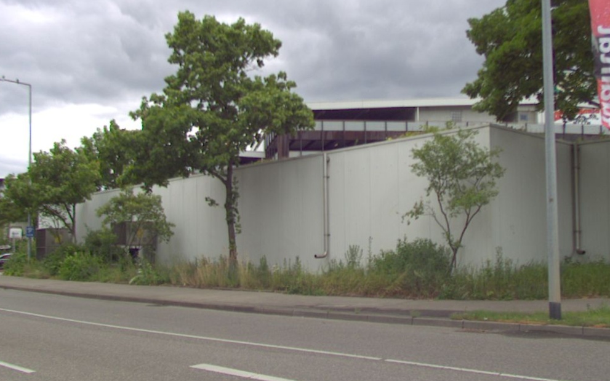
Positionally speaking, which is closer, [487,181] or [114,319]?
[114,319]

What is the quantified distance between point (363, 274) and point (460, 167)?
3.98 meters

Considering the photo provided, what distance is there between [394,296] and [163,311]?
19.7 feet

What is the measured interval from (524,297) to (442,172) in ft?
14.5

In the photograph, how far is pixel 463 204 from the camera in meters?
14.9

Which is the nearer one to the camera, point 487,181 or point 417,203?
point 487,181

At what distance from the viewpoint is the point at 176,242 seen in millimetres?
28475

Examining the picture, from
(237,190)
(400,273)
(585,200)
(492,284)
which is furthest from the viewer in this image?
(237,190)

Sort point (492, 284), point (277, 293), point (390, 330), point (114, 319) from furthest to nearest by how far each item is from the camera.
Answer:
point (277, 293)
point (492, 284)
point (114, 319)
point (390, 330)

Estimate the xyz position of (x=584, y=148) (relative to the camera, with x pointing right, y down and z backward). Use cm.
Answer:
(890, -130, -1979)

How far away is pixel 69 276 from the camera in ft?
93.7

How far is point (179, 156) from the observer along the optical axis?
20663 millimetres

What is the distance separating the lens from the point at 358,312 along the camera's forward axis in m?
12.6

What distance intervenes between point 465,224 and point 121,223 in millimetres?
15712

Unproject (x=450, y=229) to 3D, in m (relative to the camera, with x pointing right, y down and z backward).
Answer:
(4.10, 1.07, -17.38)

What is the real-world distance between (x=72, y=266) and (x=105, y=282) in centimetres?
393

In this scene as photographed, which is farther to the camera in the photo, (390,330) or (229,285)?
(229,285)

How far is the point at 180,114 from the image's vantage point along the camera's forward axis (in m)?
20.0

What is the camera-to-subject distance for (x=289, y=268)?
18.5 m

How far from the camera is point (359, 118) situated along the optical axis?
3169 inches

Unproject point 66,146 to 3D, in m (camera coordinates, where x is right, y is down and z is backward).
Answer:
(-12.08, -2.16, -31.07)

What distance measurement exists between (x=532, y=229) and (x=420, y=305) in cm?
566

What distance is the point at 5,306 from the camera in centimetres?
1767
